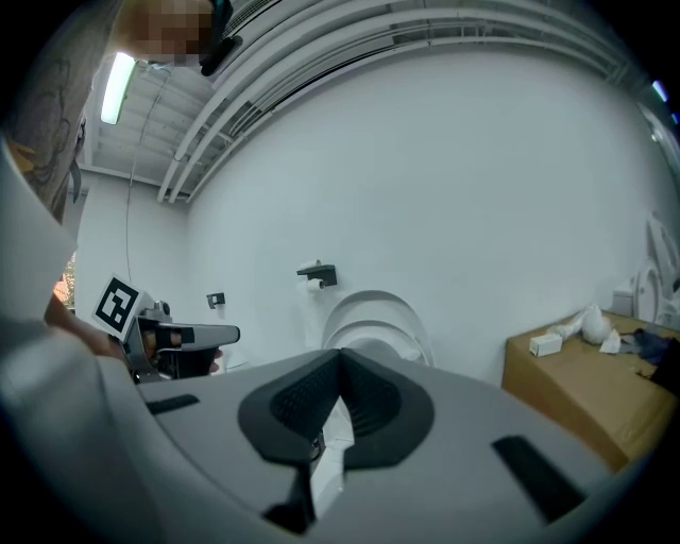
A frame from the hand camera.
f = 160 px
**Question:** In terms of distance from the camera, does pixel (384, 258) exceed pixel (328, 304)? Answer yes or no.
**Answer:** no

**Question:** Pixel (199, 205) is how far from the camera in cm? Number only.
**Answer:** 167.6

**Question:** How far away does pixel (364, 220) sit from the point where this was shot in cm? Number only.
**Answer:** 72.8

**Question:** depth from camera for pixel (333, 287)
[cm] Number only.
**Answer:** 79.4

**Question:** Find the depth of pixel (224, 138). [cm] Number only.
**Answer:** 110.1

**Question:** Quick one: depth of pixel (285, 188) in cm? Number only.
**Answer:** 95.1

